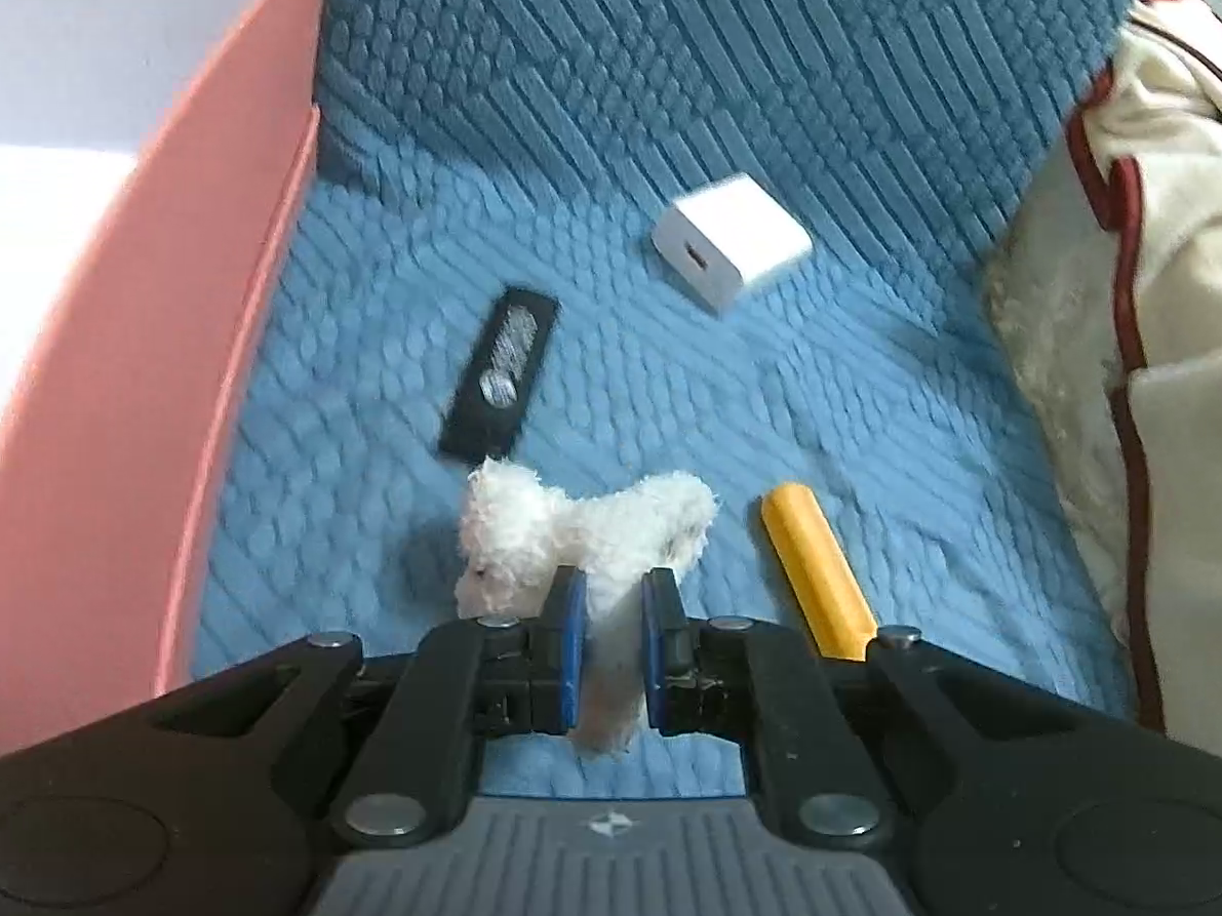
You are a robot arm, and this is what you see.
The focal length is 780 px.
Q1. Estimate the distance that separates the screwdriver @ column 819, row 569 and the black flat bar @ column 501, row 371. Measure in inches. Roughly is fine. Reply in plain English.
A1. As the crow flies, the screwdriver @ column 819, row 569 to the black flat bar @ column 501, row 371 is 5 in.

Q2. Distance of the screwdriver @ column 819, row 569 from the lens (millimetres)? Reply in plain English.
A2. From where the picture was taken, the screwdriver @ column 819, row 569 is about 237 mm away.

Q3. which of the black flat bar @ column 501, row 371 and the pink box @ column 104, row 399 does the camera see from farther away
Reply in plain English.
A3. For the black flat bar @ column 501, row 371 versus the pink box @ column 104, row 399, the deeper object is the black flat bar.

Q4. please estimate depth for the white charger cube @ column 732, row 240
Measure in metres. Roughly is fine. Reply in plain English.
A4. The distance from the camera to the white charger cube @ column 732, row 240 is 0.32 m.

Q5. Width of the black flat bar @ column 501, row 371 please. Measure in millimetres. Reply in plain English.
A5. The span of the black flat bar @ column 501, row 371 from edge to edge is 24 mm.

